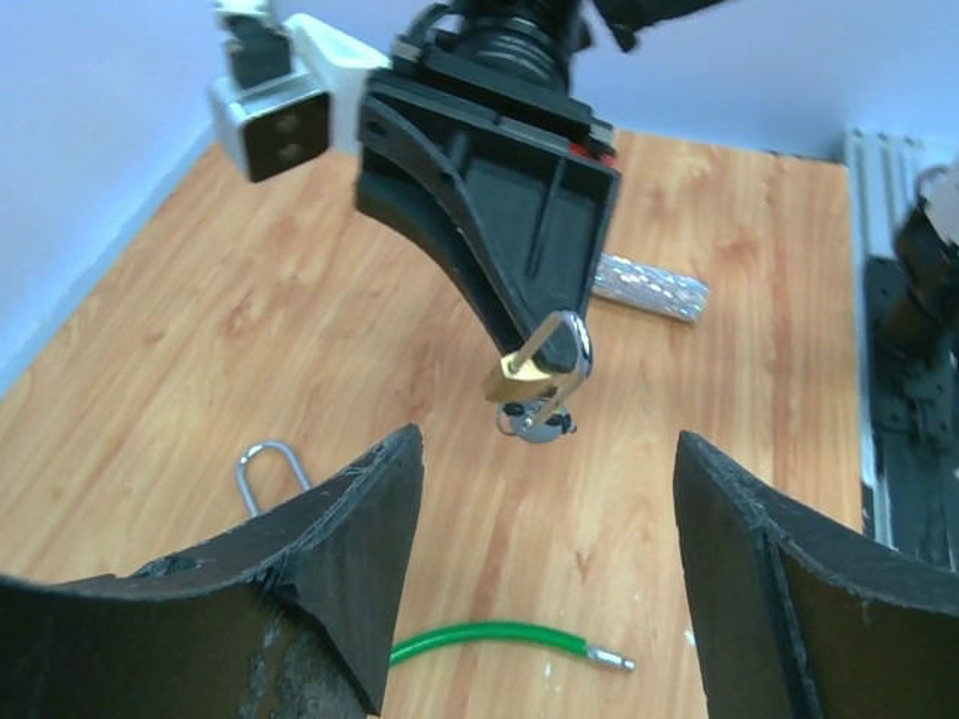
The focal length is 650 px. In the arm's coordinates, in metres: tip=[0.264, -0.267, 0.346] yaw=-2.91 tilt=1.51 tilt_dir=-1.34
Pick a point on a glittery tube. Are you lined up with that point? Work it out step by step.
Glittery tube: at (640, 285)
Spot straight below the gripper: (555, 691)
Error right in the image ≈ 0.077 m
Error up in the image ≈ 0.322 m
Image right, in the arm's axes = (cos(yaw), sin(yaw)) = (cos(-2.91), sin(-2.91)) = (-0.973, -0.230)
Image up, in the arm's axes = (-sin(yaw), cos(yaw)) = (0.230, -0.973)
Move = error right × image right + error up × image up = 0.077 × (-0.973, -0.230) + 0.322 × (0.230, -0.973) = (-0.001, -0.331) m
Target = tip + move = (0.264, -0.267) + (-0.001, -0.331) = (0.263, -0.598) m
Distance to move = √((-0.001)² + (-0.331)²) = 0.331 m
Lined up (within 0.02 m)? 0.331 ≥ 0.02, so no
